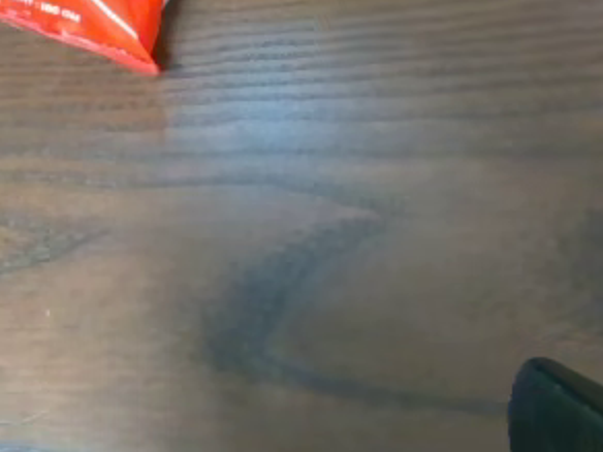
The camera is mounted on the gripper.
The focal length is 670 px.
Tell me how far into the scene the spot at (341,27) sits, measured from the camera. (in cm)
The depth is 21.6 centimeters.
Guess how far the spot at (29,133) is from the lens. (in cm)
I'd estimate 20.3 centimeters.
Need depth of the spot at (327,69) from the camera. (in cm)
Depth: 21.1 centimeters.
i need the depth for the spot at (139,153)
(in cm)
It's about 20.1 centimeters away.
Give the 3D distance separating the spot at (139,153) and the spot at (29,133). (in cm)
approx 3.8 centimeters
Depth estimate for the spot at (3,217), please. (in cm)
It's roughly 19.4 centimeters from the lens.
